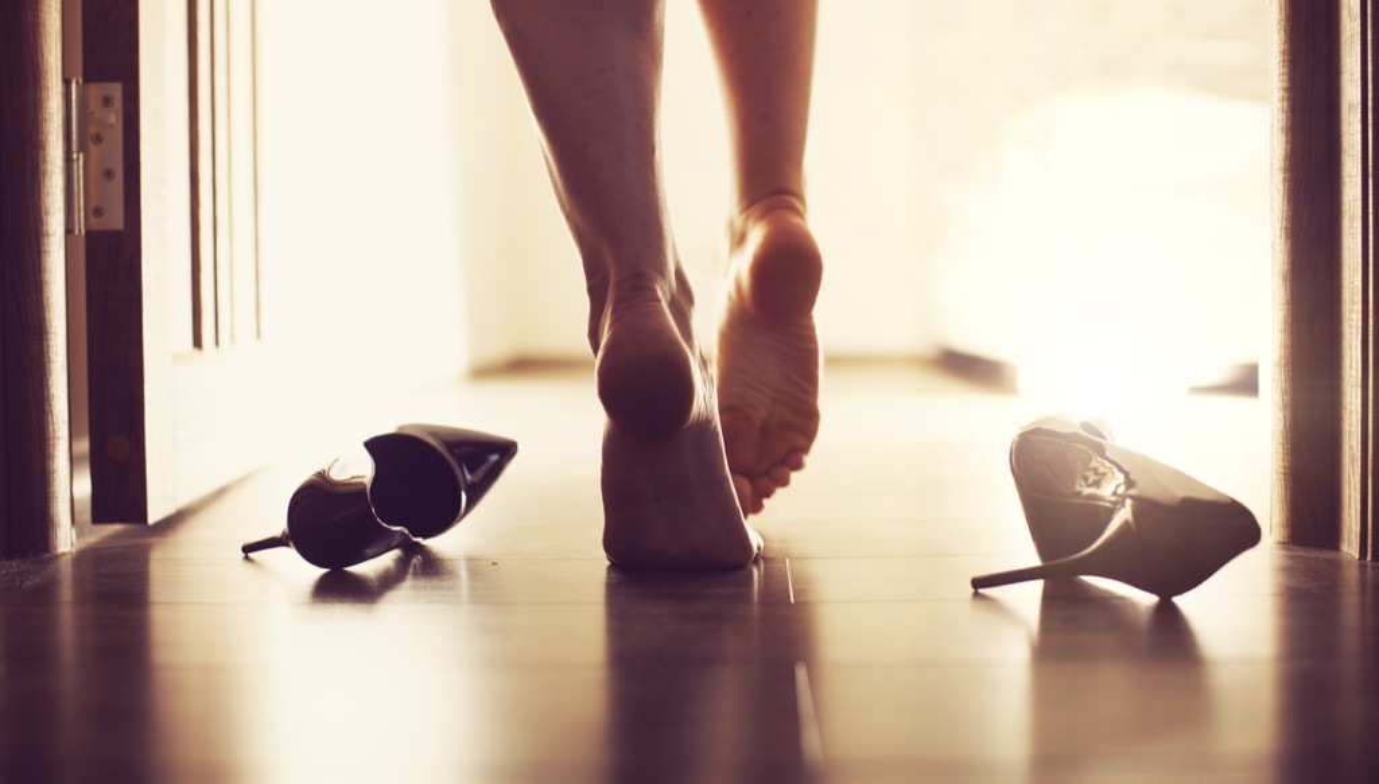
Grasp planning: width of the black high heel shoe at (x=1118, y=513)? In centimeters, please. No need to be exact. Leave out the unit.

8

Tell me the actual length of the door hinge. In centimeters, please. No need to be exact. Leave out the unit.

11

Which of these two is further from the camera: the door hinge, the black high heel shoe at (x=1118, y=513)?

door hinge

